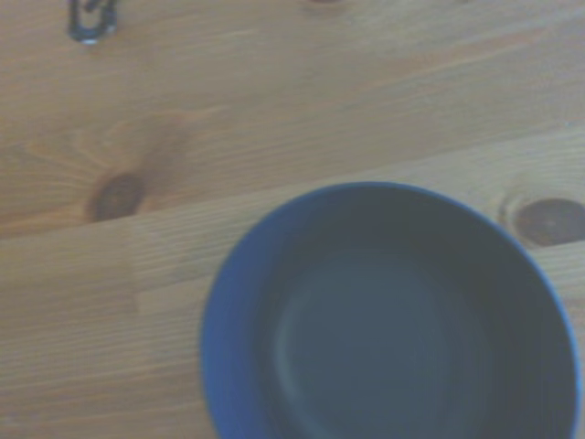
What's the depth of the bowl at <384, 320> in this frame? I need it in cm. approximately 23 cm
Compare pixel <377, 305> with pixel <139, 33>: which one is closer to the camera? pixel <377, 305>
Has pixel <532, 19> got more than 50 cm of space between it and the camera? no
Need depth of pixel <113, 283> from the camera. I need it in cm. approximately 26 cm
Give me the range from the camera to pixel <285, 311>. I need it in cm. approximately 24 cm
Estimate the camera's range to pixel <452, 116>. I need it in cm. approximately 25 cm
Could you estimate how far pixel <388, 63> is from the camera? I need it in cm. approximately 25 cm
